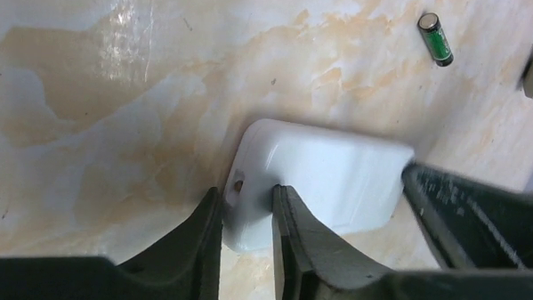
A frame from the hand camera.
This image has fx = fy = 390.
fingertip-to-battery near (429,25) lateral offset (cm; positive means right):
+9.0
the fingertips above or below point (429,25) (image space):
below
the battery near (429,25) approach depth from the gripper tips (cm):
9.3
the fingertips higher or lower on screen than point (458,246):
higher
